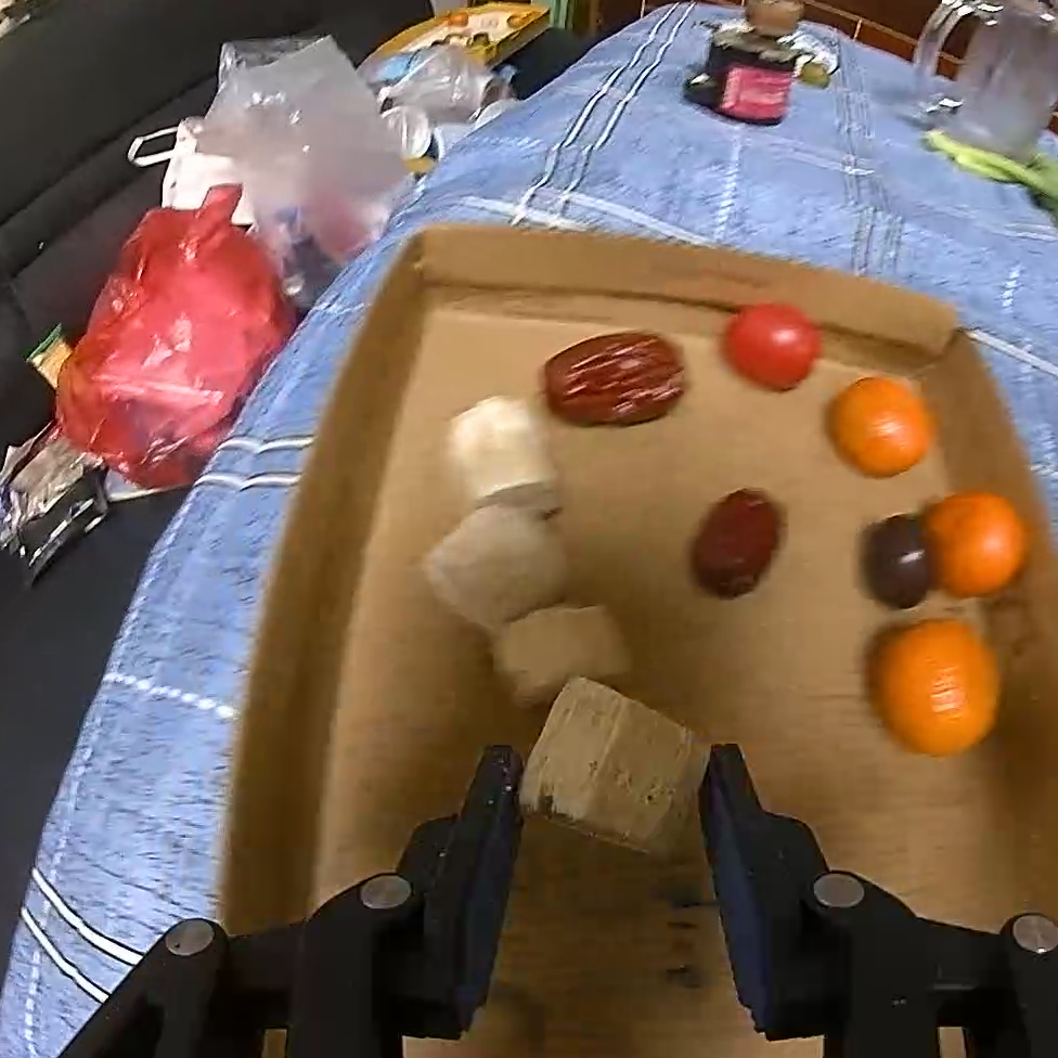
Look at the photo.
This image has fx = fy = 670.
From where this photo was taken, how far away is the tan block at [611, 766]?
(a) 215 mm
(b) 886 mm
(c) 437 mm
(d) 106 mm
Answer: d
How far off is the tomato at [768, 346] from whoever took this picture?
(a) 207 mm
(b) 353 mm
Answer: a
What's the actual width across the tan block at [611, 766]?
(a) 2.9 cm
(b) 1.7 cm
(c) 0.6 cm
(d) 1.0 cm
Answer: a
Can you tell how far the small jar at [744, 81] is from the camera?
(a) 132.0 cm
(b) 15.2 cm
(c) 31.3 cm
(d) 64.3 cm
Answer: c
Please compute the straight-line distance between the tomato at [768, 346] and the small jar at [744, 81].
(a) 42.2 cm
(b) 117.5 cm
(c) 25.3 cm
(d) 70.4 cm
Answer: c
